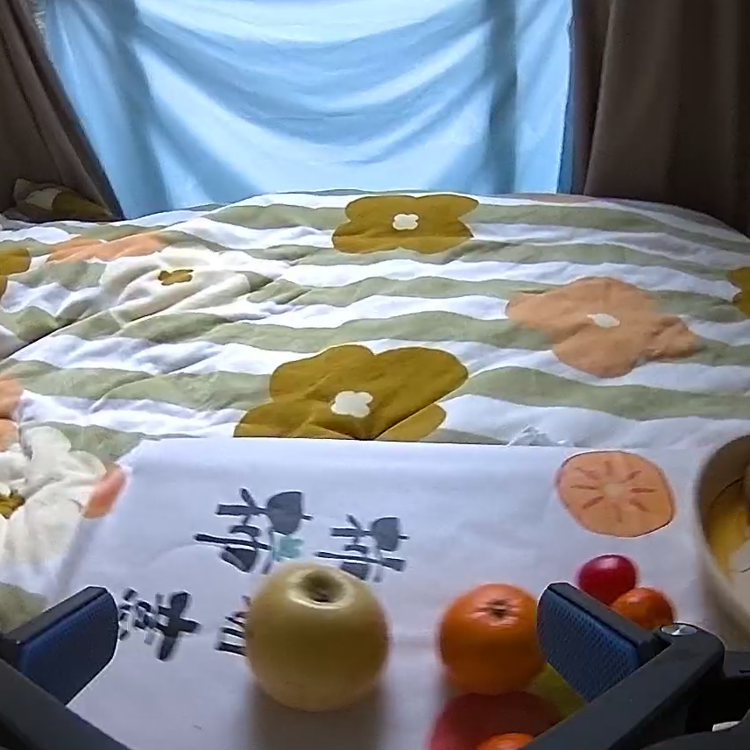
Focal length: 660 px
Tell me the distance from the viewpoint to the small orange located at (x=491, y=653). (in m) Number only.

0.292

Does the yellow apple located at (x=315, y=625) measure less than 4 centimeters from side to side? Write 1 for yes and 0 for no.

0

